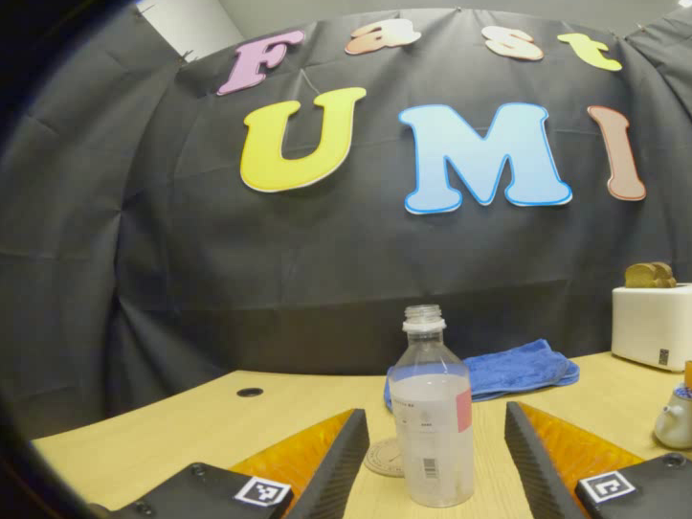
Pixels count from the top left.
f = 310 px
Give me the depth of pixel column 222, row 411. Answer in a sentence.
In this image, the depth of pixel column 222, row 411 is roughly 0.492 metres.
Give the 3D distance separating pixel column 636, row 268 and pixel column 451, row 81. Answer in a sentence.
The real-world distance between pixel column 636, row 268 and pixel column 451, row 81 is approximately 0.701 metres.
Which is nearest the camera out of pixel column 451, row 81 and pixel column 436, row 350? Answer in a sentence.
In the comparison between pixel column 451, row 81 and pixel column 436, row 350, the closer to the camera is pixel column 436, row 350.
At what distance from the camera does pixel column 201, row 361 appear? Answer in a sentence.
The estimated depth of pixel column 201, row 361 from the camera is 0.797 metres.
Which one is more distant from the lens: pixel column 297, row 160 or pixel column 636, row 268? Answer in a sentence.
Checking pixel column 297, row 160 against pixel column 636, row 268, the farther from the camera turns out to be pixel column 297, row 160.
